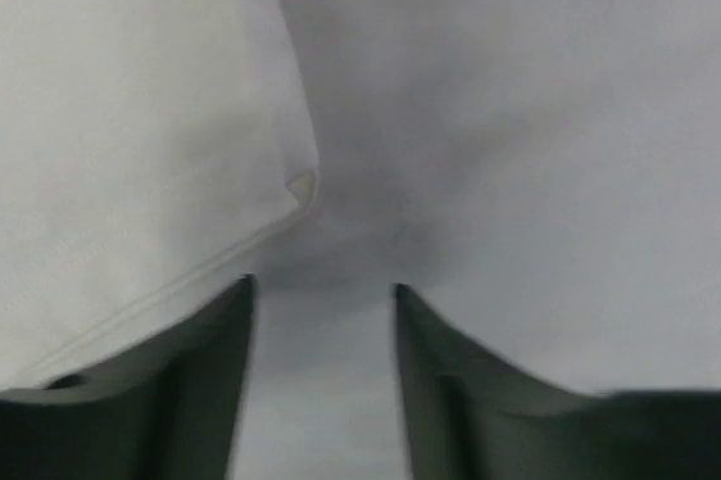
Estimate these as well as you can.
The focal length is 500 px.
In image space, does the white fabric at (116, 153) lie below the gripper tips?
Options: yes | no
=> no
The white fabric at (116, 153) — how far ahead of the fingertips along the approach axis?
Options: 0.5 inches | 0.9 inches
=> 0.9 inches
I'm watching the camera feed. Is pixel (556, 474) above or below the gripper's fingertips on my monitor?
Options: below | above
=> below
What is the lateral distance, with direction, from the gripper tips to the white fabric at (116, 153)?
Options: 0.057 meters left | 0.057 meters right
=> 0.057 meters left
